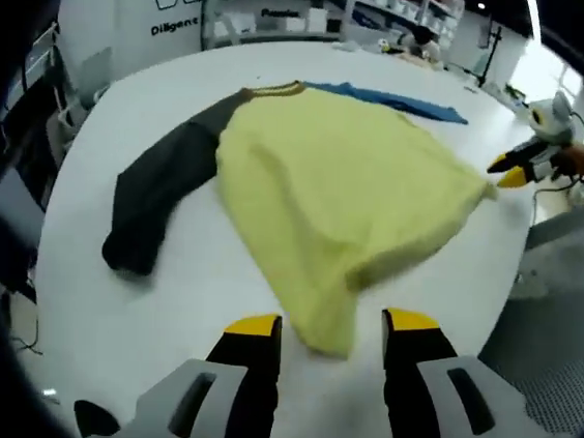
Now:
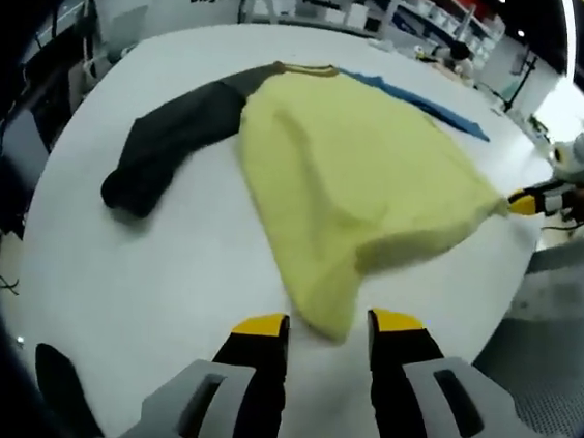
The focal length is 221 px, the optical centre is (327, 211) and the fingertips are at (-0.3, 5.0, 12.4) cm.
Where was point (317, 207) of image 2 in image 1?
[302, 237]
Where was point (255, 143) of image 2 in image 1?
[234, 182]
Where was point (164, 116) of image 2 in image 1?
[144, 168]
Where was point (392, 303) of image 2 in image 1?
[400, 305]
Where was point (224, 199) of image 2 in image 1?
[215, 244]
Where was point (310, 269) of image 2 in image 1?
[305, 296]
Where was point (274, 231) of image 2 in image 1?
[267, 266]
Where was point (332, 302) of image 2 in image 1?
[330, 324]
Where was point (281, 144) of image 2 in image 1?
[259, 179]
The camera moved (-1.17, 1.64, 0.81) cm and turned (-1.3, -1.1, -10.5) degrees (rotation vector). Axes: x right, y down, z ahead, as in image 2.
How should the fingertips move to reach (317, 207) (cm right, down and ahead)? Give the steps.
In image 1: (302, 237)
Lens distortion: small
Without the rotation = (302, 237) rotated by (1.3, 1.1, 10.5) degrees = (302, 227)
Disparity in y = 227 − 207 = 20 px
Pixels from centre = 227 − 211 = 16 px
Depth = (focal length × move down − pixels from centre × move ahead) / disparity = (221 × 1.64 − 16 × 0.81) / 20 = (362.44 − 12.96) / 20 = 349.48 / 20 = 17.5 cm
Right of the camera = (x − centre x) × depth / focal length = (317 − 327) × 17.5 / 221 = -0.8 cm
Down from the camera = (y − centre y) × depth / focal length = (207 − 211) × 17.5 / 221 = -0.3 cm
Offset = (right, down, depth) − fingertips = (-0.8, -0.3, 17.5) − (-0.3, 5.0, 12.4) = (-0.5, -5.3, 5.1) cm
Between the fingers? no
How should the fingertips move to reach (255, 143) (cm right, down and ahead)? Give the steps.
In image 1: (234, 182)
Lens distortion: too large to triangulate
Estimated depth ≈ 19.0 cm
Right of the camera ≈ -6.7 cm
Down from the camera ≈ -6.4 cm
Offset = (right, down, depth) − fingertips = (-6.7, -6.4, 19.0) − (-0.3, 5.0, 12.4) = (-6.4, -11.4, 6.6) cm
Between the fingers? no
